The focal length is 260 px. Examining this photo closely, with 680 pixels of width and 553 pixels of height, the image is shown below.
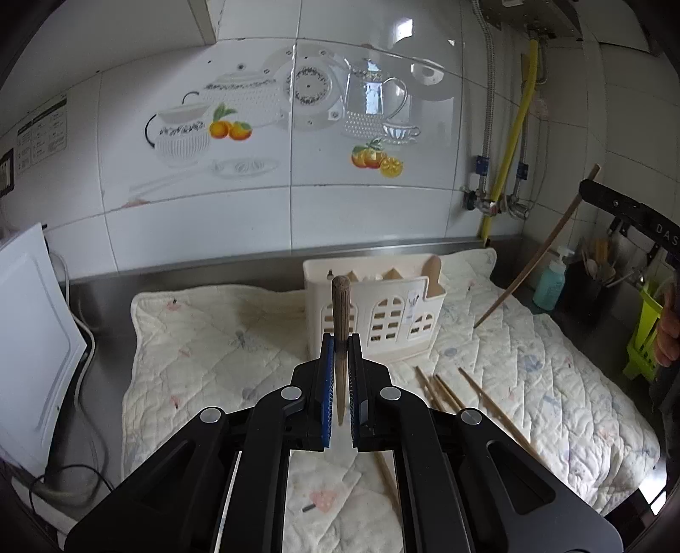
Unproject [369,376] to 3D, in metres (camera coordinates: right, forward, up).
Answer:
(0.010, 0.091, -0.037)

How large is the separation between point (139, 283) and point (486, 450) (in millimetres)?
489

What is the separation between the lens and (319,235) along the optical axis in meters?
0.452

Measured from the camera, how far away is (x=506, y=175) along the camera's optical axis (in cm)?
48.4

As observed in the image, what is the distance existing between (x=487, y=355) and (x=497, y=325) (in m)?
0.105

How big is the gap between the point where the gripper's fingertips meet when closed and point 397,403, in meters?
0.061

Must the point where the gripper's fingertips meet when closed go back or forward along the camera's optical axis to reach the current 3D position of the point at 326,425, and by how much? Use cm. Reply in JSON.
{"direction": "back", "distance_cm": 6.1}

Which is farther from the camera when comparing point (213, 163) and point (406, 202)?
point (406, 202)

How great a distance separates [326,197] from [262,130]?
15.3 cm

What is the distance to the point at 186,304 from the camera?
1.239 feet

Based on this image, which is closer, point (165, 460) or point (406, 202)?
point (165, 460)

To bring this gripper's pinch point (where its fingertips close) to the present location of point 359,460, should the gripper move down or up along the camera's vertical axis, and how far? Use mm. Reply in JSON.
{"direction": "down", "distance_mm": 167}

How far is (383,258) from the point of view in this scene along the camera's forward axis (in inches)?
14.25

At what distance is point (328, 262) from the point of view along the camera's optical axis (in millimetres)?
345

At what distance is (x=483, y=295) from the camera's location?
54.9 cm

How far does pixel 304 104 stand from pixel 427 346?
42.7 centimetres

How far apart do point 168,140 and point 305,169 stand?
226 mm

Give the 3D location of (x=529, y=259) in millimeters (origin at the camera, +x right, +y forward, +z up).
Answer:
(543, 619, 46)

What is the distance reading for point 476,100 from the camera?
0.413m

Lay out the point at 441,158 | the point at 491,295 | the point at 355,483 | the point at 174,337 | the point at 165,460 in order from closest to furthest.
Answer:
the point at 165,460 < the point at 355,483 < the point at 174,337 < the point at 441,158 < the point at 491,295

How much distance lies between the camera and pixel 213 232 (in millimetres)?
383

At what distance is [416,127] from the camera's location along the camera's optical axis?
411 mm

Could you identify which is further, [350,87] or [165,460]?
[350,87]

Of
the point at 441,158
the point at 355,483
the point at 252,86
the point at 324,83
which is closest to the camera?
the point at 355,483

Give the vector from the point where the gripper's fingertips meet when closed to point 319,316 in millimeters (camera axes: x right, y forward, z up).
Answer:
(-27, 181, -15)

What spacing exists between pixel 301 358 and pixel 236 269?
0.174m

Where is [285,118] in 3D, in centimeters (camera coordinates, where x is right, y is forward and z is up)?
(-8.6, 34.0, 23.6)
